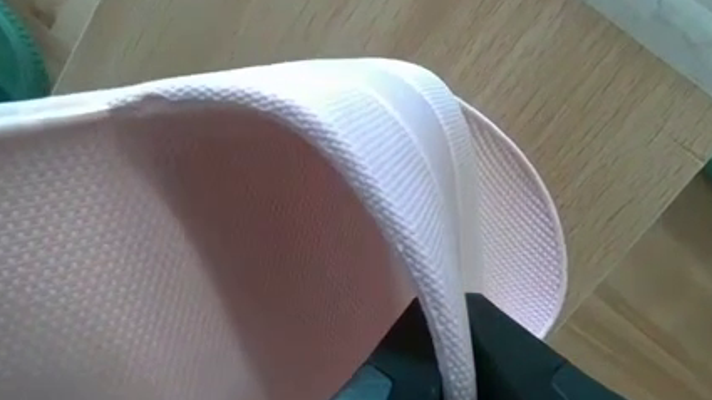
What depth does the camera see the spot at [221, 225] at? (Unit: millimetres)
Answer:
133 millimetres
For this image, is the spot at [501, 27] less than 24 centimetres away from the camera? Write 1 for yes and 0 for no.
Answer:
1
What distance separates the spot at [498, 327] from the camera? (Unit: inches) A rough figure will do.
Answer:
3 inches
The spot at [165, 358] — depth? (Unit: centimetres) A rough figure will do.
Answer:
14 centimetres
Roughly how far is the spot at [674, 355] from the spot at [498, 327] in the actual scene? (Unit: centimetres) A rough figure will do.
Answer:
29 centimetres
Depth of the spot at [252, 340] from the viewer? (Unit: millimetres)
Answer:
145 millimetres
